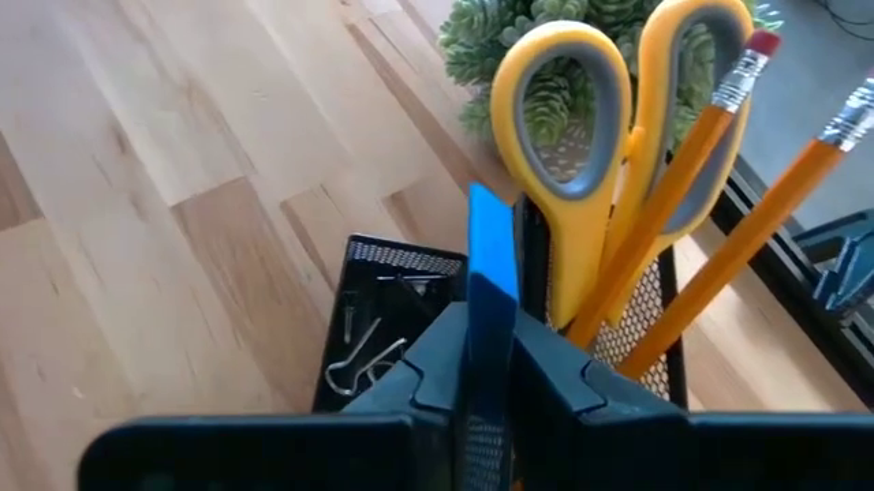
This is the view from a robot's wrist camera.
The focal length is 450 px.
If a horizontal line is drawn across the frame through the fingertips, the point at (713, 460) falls below it.
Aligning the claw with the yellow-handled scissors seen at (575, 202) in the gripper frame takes 0.03 m to the right and 0.02 m up.
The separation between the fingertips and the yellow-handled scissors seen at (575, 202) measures 0.05 m.
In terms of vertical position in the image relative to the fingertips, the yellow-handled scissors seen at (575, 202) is further up.
